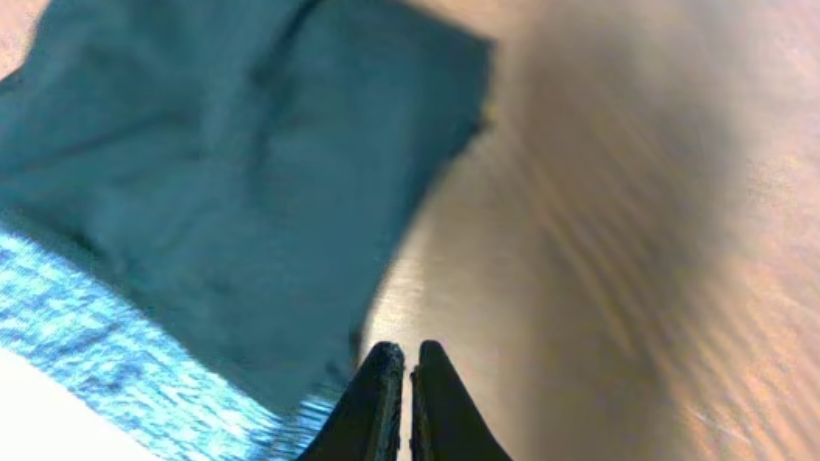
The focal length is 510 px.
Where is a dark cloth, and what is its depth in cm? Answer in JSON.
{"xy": [213, 140], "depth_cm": 23.5}
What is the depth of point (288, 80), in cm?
24.2
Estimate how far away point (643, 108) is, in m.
0.258
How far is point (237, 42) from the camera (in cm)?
24.3
